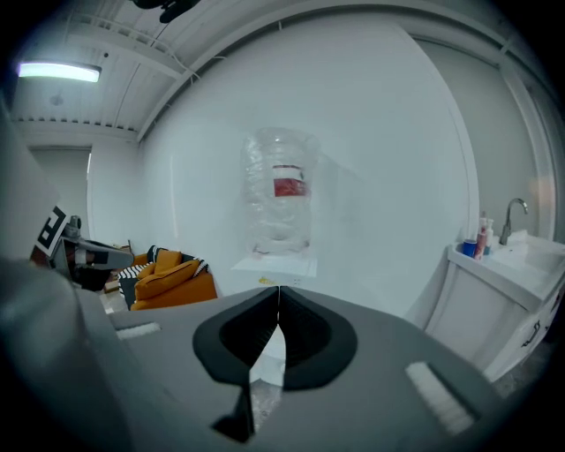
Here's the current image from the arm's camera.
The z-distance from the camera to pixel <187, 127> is 108.0 cm.
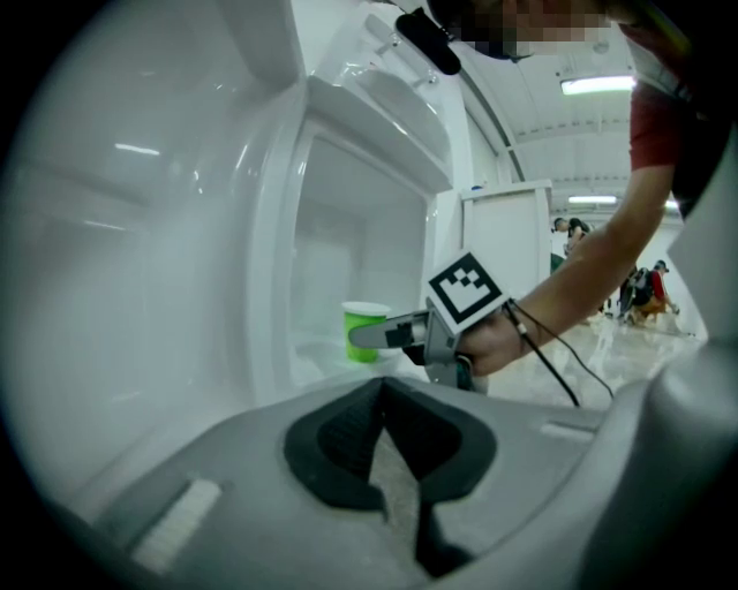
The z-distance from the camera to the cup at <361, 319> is 22.2 cm.
